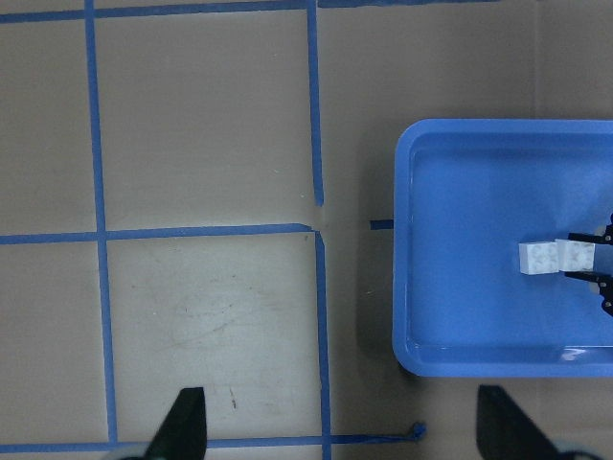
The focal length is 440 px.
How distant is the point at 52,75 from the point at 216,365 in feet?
1.201

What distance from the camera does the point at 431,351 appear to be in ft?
1.588

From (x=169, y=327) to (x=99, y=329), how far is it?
0.078 m

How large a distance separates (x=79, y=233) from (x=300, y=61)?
30.6 cm

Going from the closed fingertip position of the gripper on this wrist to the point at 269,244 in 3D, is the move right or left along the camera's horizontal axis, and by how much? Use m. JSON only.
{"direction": "left", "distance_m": 0.056}

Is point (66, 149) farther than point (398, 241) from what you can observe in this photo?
Yes

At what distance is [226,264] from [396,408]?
0.248 metres

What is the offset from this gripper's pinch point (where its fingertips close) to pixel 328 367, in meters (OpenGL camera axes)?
(0.009, -0.094, -0.334)

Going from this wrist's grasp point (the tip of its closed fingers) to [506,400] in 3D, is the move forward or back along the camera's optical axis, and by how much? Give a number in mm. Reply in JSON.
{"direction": "back", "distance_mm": 29}

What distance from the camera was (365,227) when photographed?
19.18 inches

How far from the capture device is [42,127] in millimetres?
486

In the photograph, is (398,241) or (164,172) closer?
(398,241)

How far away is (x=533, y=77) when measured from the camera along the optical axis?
47.8cm

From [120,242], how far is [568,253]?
0.480 m

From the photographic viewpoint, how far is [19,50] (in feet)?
1.580

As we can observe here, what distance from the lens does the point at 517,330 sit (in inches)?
19.25

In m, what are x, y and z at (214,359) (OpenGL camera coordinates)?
(-0.106, -0.143, -0.495)

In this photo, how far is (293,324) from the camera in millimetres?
493

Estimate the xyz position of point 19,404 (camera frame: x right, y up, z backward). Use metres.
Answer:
(-0.327, -0.196, -0.500)

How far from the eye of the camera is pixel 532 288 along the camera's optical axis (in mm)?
487

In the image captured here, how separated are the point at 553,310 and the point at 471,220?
0.134 meters

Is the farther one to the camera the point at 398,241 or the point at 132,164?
the point at 132,164

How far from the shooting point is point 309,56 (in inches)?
18.87

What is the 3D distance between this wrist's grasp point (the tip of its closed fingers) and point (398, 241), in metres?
0.309

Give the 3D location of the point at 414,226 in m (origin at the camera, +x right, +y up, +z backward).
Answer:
(0.115, 0.006, -0.485)
